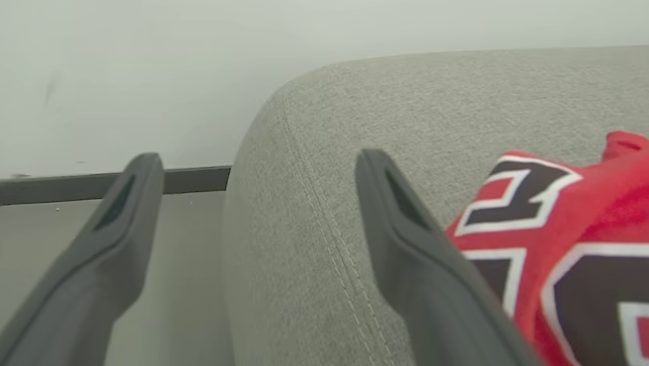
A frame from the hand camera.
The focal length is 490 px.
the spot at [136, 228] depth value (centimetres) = 8.6
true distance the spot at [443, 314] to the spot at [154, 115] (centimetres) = 67.9
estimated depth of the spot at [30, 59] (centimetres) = 58.4
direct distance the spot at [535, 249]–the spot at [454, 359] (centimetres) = 6.7
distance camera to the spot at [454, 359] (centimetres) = 7.1
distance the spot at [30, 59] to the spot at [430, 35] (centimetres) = 55.5
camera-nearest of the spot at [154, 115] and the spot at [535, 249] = spot at [535, 249]
